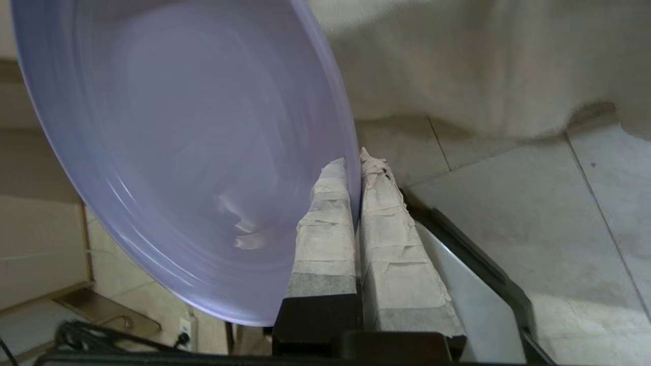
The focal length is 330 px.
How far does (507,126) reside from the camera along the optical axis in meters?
0.281

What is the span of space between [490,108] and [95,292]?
1721mm

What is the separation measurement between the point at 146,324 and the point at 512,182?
1284mm

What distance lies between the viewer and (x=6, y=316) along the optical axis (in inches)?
45.83

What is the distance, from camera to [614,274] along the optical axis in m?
0.504

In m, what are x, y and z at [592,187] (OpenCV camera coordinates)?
(0.413, 0.005, 0.503)

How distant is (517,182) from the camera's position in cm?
55.5

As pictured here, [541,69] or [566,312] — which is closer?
[541,69]

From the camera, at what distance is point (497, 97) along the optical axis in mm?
245

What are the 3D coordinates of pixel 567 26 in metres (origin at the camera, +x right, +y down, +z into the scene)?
(0.126, -0.082, 0.169)

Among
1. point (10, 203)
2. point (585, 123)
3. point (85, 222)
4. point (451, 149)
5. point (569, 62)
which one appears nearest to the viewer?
point (569, 62)

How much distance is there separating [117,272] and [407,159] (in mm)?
1283

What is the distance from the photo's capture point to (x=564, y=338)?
552mm

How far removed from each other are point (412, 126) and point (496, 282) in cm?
33.9

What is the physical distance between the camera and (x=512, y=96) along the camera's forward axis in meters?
0.241

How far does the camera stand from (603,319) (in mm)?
519

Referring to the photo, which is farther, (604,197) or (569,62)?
(604,197)

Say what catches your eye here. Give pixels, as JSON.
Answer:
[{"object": "plate", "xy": [193, 153]}]
